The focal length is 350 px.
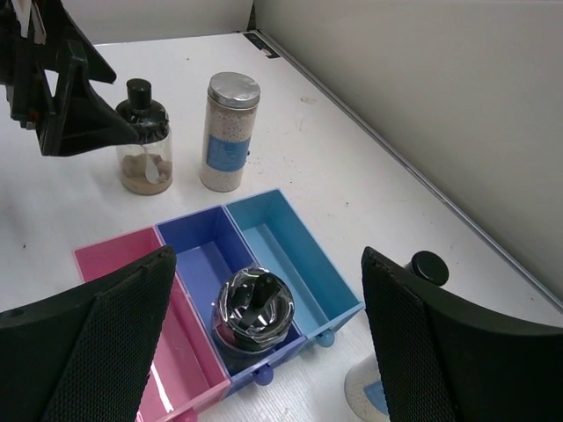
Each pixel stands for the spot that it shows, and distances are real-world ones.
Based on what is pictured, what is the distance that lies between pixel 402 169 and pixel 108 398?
23.80 inches

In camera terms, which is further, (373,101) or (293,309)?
(373,101)

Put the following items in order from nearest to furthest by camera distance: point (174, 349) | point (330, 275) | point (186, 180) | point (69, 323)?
1. point (69, 323)
2. point (174, 349)
3. point (330, 275)
4. point (186, 180)

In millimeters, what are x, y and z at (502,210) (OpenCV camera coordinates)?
(367, -9, 567)

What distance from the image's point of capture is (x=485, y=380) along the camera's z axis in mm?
60

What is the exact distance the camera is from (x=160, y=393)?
311mm

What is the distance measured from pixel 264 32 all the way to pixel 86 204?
2.214 feet

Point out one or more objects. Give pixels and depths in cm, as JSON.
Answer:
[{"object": "rack", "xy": [300, 255], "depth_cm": 41.8}]

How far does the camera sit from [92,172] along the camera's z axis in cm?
44.9

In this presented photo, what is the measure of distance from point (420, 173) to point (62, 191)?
0.565 meters

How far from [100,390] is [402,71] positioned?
675 millimetres

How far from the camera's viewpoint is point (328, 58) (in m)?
0.747

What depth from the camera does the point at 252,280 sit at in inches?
10.96

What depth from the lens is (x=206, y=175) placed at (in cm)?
46.4

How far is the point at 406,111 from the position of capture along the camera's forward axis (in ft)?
2.115

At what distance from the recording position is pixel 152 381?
0.316 m

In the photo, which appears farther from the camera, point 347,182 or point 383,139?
point 383,139

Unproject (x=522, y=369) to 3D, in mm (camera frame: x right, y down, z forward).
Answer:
(37, 24, 52)
